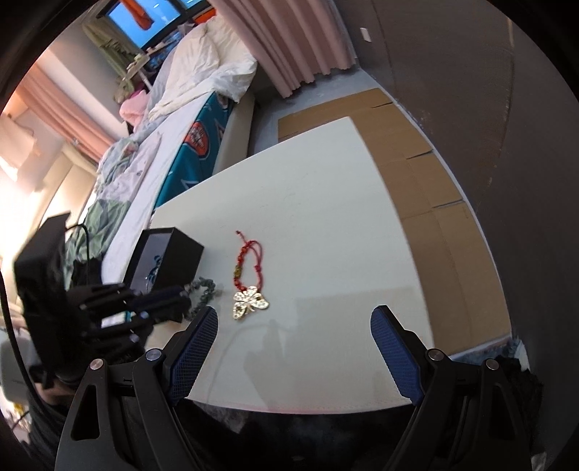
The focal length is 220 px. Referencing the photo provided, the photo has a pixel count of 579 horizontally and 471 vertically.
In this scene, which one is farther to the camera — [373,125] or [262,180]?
[373,125]

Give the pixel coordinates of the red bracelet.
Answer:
(249,260)

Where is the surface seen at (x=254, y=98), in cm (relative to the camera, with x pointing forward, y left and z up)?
(134.7, 27.5, 110.9)

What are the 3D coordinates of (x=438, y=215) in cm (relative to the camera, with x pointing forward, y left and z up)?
(59.9, -46.6, 10.9)

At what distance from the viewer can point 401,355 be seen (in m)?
0.07

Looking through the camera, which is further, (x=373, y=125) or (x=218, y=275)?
(x=373, y=125)

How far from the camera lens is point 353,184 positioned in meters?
0.23

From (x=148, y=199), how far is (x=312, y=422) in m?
0.76

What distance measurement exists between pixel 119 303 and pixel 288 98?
5.385 feet

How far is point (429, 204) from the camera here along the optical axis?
628mm

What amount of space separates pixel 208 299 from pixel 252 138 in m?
1.27

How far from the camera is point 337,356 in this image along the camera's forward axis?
0.17 m

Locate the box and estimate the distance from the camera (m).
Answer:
[169,257], 0.249 m

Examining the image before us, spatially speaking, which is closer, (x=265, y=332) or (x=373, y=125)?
(x=265, y=332)

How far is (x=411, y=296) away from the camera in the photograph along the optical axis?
16.1 centimetres

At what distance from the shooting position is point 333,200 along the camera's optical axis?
0.24 m

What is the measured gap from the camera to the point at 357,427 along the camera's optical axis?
43.6 cm

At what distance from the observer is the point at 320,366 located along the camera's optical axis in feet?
0.56

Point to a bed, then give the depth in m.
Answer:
(173, 120), 0.856 m

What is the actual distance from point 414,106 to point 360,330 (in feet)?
3.30

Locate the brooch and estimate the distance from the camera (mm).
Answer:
[249, 301], 227 mm
